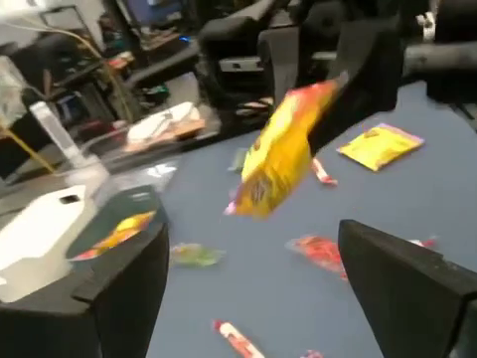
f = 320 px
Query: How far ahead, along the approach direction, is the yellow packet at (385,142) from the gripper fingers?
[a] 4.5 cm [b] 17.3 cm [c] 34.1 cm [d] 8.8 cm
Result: [c] 34.1 cm
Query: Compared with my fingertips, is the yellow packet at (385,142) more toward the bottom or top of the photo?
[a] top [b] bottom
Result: [a] top
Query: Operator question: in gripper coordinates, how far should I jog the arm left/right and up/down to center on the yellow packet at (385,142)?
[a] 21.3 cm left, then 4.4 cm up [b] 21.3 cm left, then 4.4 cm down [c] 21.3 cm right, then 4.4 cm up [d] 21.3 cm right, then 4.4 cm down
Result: [d] 21.3 cm right, then 4.4 cm down
